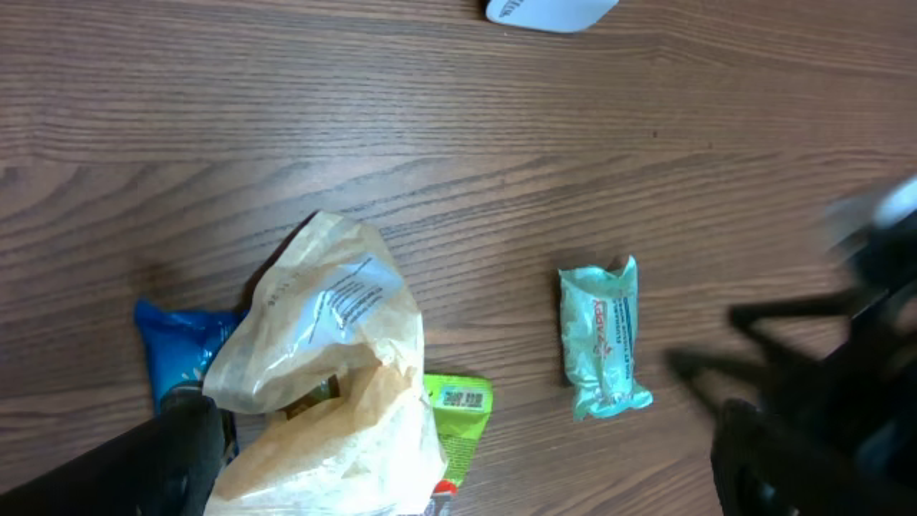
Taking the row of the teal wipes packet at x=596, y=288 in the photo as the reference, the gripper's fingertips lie below it.
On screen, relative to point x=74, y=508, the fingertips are higher.
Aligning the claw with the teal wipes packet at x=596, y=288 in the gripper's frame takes 103 mm to the right and 103 mm down.
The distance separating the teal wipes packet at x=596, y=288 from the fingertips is 277 mm.
